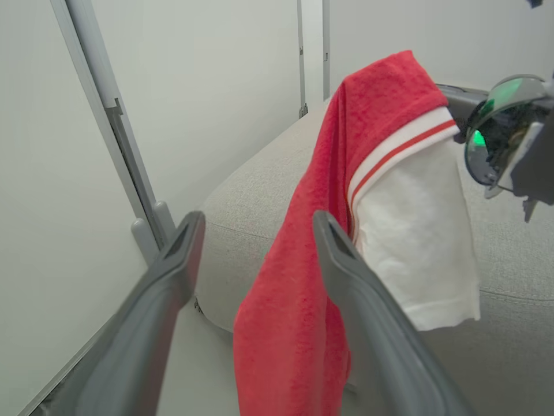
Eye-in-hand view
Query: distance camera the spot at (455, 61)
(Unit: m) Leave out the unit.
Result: 1.082
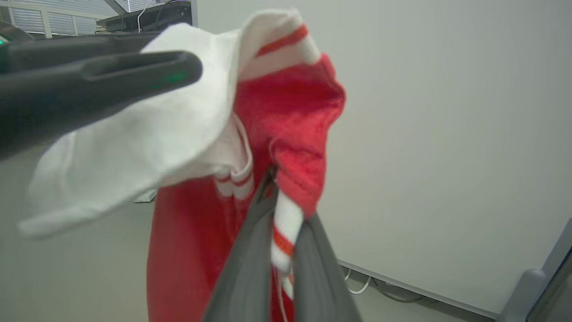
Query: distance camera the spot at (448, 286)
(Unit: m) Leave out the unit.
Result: 0.550
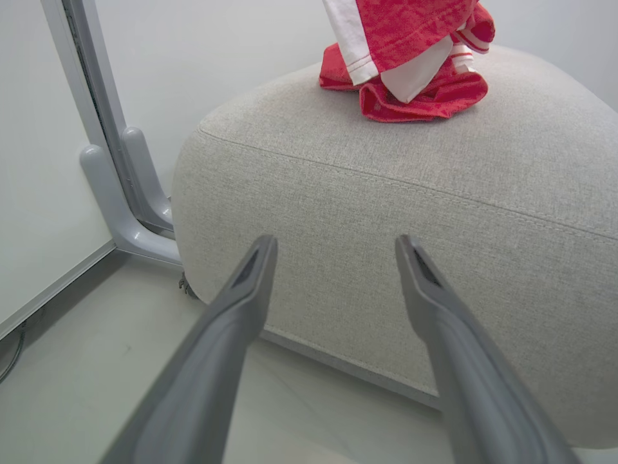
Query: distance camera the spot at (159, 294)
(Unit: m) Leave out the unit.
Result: 0.585
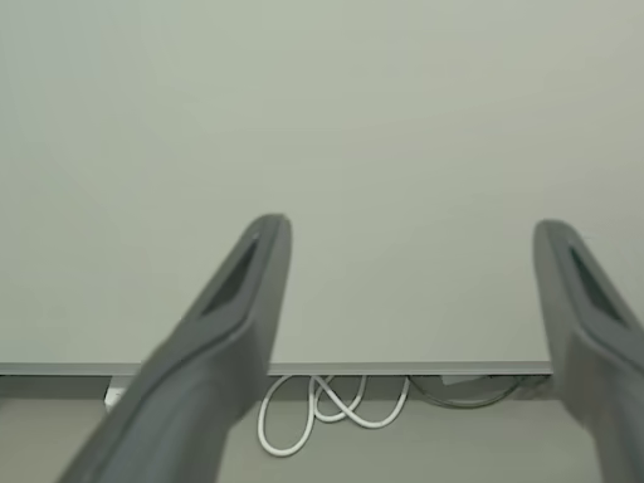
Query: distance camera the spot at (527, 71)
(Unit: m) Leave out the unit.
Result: 0.594
